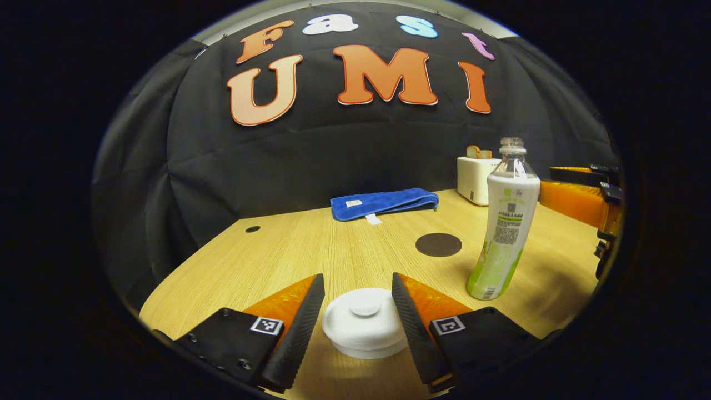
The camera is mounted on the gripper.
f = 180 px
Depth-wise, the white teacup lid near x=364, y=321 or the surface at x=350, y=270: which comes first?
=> the white teacup lid near x=364, y=321
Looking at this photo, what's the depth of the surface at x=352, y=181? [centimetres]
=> 63.5 centimeters
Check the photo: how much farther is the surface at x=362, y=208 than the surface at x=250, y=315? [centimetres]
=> 50.8 centimeters
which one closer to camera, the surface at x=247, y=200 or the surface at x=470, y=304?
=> the surface at x=470, y=304
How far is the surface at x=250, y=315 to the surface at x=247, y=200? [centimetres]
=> 66.7 centimeters
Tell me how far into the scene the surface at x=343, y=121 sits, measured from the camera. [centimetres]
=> 53.8 centimeters
